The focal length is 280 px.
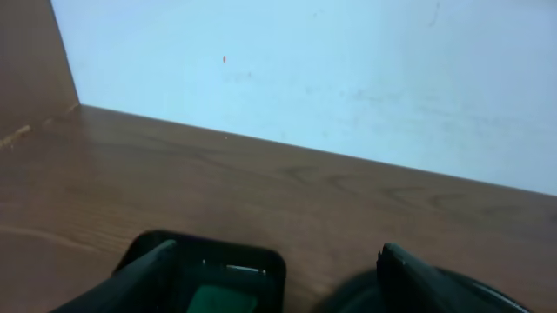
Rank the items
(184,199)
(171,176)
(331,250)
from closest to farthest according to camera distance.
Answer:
(331,250)
(184,199)
(171,176)

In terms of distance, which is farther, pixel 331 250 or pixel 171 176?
pixel 171 176

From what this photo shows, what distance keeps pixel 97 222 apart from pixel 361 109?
50.9 cm

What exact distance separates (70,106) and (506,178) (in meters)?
1.028

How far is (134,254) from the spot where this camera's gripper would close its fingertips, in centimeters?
32.1

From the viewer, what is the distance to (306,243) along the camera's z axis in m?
0.426

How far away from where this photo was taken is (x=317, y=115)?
604 millimetres

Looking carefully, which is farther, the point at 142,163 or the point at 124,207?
the point at 142,163

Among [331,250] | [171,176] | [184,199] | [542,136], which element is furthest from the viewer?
[542,136]

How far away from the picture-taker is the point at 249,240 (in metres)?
0.418

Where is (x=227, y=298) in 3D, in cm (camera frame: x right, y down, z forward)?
(-5.9, 15.7, 31.2)

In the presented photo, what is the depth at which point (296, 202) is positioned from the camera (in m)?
0.498

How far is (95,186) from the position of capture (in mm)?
473

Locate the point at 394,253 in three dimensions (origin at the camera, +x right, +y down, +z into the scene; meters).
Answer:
(0.035, 0.030, 0.087)

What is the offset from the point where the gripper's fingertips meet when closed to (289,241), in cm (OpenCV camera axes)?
(1.4, 9.3, 33.0)

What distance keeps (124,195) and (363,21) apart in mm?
504

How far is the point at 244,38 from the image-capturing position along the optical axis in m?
0.539

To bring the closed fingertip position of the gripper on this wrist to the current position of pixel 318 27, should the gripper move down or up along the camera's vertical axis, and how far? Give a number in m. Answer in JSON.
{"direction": "up", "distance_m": 0.268}

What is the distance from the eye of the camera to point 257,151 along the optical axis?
24.24 inches

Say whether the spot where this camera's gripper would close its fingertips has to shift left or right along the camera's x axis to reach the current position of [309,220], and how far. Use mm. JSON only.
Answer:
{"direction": "right", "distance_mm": 48}

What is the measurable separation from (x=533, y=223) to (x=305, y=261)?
46.5cm

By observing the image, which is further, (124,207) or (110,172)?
(110,172)

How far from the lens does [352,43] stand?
0.517 m

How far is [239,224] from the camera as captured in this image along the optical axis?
440mm

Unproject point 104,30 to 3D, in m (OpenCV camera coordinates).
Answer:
(-0.362, -0.259, 0.573)

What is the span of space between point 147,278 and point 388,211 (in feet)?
1.623

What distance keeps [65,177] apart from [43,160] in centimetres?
7.6
